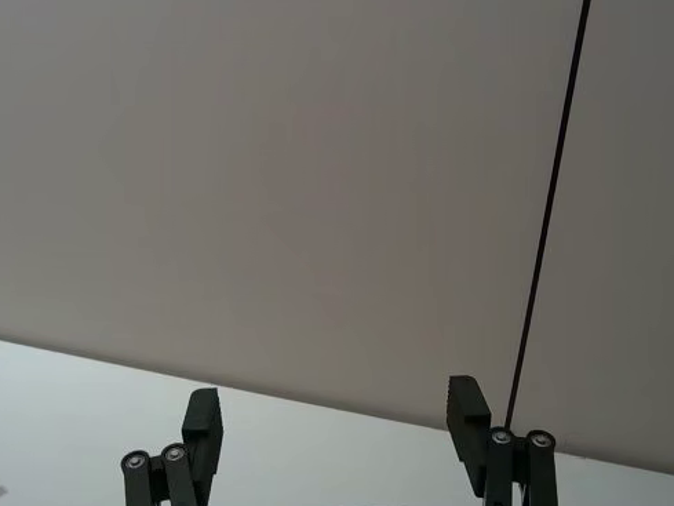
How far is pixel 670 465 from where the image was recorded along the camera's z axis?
1.454 ft

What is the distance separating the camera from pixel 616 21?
1.220 feet

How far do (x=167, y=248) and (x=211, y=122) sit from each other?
12.5cm

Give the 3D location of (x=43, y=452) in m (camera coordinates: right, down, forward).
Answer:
(-0.223, 0.152, 0.400)

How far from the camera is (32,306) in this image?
1.799 feet

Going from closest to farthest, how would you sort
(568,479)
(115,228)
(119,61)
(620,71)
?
(620,71) < (568,479) < (119,61) < (115,228)

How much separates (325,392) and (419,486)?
126 mm

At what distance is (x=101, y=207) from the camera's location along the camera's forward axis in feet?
1.637

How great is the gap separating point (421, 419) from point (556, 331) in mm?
140

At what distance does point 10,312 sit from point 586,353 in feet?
1.826

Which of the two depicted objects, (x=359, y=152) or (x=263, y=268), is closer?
(x=359, y=152)

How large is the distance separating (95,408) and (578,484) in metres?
0.390

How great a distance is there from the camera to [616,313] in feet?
1.385

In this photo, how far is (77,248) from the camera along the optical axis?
1.698 ft

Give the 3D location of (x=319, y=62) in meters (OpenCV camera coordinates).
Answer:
(-0.014, -0.148, 0.421)

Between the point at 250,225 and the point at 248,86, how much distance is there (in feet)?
0.380

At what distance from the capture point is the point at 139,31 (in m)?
0.445

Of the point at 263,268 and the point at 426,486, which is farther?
the point at 263,268

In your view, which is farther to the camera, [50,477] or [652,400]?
[652,400]

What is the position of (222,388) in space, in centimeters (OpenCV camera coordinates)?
(-10.4, 12.3, 48.7)

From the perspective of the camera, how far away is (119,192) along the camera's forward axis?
0.490 metres

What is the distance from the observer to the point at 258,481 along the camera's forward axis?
395 mm

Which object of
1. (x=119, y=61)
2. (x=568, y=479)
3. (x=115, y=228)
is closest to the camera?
(x=568, y=479)
